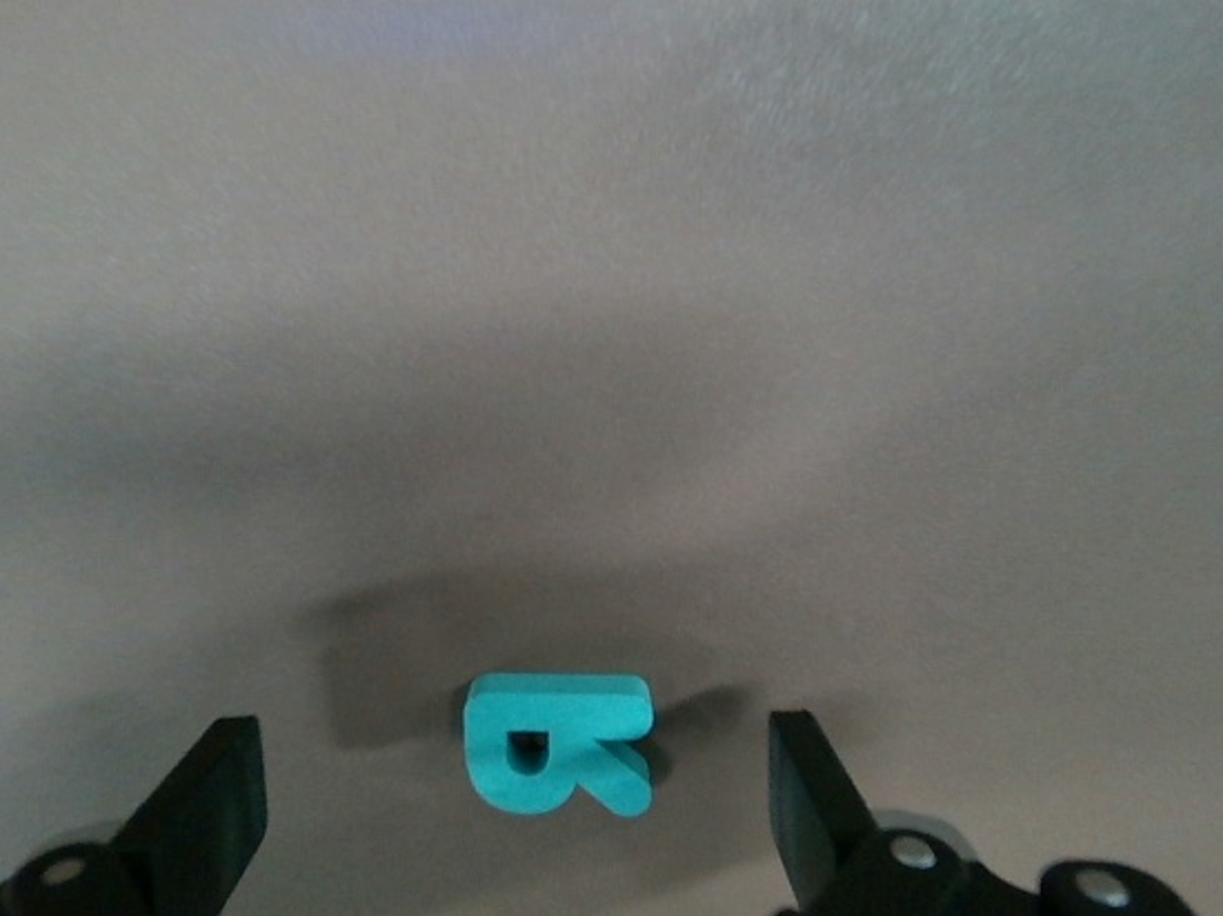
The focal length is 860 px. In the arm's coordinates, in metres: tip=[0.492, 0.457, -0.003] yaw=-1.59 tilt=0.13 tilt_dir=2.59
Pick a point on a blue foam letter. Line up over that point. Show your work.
Blue foam letter: pixel (577, 719)
Spot straight below the gripper: (517, 725)
Offset right in the image ~ 0.011 m
Offset up in the image ~ 0.006 m
Image right, in the arm's axes = (cos(yaw), sin(yaw)) = (cos(-1.59), sin(-1.59)) = (-0.019, -1.000)
Image up, in the arm's axes = (-sin(yaw), cos(yaw)) = (1.000, -0.019)
Move = offset right * image right + offset up * image up = 0.011 * (-0.019, -1.000) + 0.006 * (1.000, -0.019) = (0.006, -0.011) m
New position = tip + move = (0.492, 0.457) + (0.006, -0.011) = (0.498, 0.446) m
Distance to move = sqrt(0.006**2 + (-0.011)**2) = 0.013 m
Lined up to begin with (within 0.02 m)? 0.013 < 0.02, so yes
